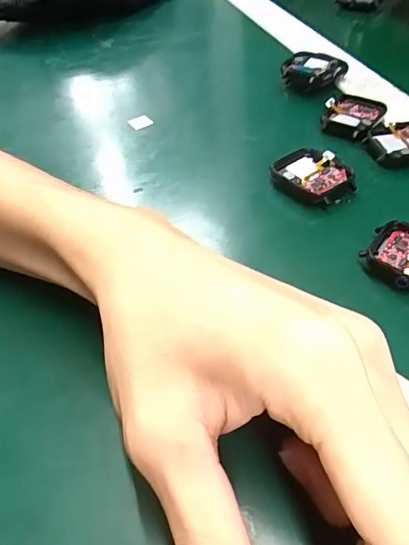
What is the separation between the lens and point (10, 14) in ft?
1.534

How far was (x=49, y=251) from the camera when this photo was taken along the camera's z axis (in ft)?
0.620

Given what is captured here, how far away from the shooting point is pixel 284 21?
1.639 feet

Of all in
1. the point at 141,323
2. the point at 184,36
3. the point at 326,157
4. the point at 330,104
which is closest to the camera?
the point at 141,323

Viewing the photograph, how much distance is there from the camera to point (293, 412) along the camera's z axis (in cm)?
11.6

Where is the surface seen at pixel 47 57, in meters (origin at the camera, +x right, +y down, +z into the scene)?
(-0.151, -0.207, 0.440)

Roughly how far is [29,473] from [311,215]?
7.95 inches

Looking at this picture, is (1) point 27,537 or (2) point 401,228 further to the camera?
(2) point 401,228

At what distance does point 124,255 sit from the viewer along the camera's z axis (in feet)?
0.562

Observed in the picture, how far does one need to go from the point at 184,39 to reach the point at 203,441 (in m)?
0.453

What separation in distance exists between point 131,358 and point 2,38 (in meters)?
0.486

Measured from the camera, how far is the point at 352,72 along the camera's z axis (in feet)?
1.242

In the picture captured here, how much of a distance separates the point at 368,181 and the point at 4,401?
0.242 meters

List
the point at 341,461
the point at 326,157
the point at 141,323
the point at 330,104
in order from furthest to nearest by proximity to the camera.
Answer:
the point at 330,104 → the point at 326,157 → the point at 141,323 → the point at 341,461

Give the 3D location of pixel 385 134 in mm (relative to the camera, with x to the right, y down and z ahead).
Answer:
(120, -91, 303)

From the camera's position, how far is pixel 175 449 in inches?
4.95

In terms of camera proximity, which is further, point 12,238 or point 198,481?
point 12,238

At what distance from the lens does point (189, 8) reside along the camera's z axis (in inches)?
21.18

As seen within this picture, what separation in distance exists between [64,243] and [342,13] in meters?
0.497

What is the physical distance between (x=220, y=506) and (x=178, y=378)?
0.116 ft

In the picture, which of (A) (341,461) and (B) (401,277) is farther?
(B) (401,277)

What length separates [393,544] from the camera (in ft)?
0.344

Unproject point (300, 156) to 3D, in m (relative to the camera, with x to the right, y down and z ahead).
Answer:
(0.060, -0.073, 0.288)
